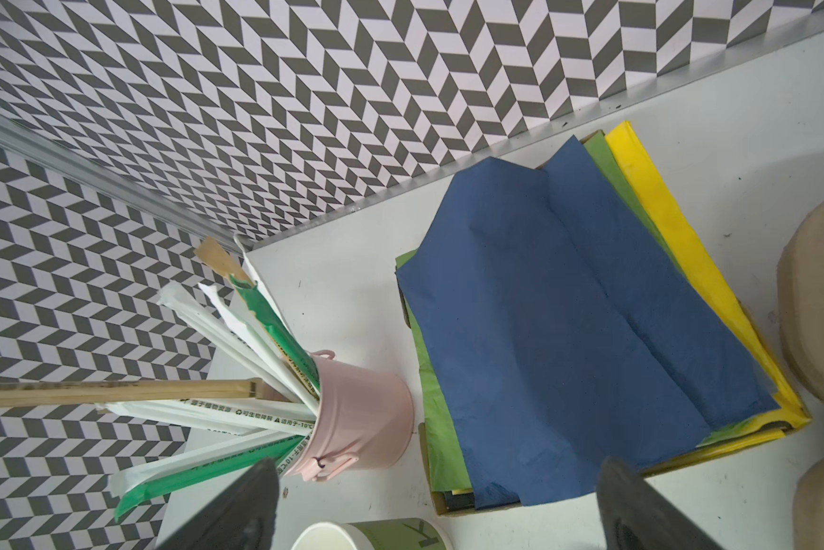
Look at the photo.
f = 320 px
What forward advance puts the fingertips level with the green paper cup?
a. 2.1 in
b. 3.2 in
a. 2.1 in
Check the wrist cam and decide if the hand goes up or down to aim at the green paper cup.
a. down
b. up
a. down
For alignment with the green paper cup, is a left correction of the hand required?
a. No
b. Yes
b. Yes
